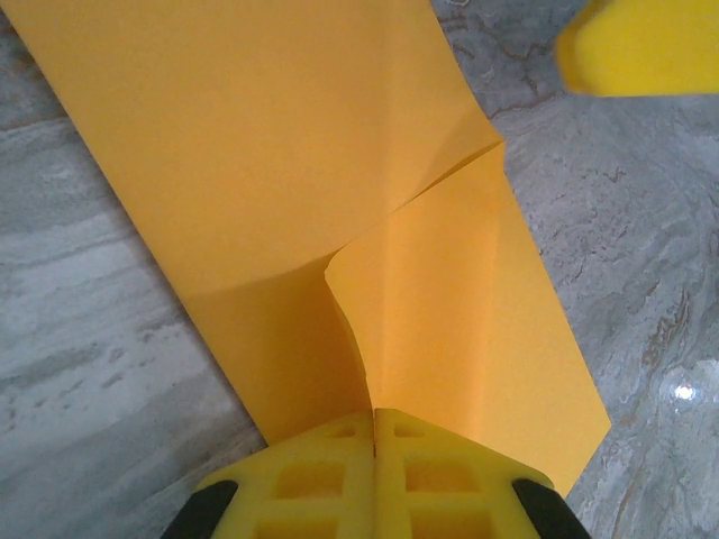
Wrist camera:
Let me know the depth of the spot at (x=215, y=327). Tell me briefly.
The camera is 80 millimetres from the spot at (x=215, y=327).
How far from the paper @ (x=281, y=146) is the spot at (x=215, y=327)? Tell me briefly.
Around 39 millimetres, point to point.
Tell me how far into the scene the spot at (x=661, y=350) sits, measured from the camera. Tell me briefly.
I'd estimate 172 millimetres.
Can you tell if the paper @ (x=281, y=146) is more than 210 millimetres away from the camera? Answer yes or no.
no
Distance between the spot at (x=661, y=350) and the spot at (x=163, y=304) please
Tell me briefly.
I get 181 millimetres.
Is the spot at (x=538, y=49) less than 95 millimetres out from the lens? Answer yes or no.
no
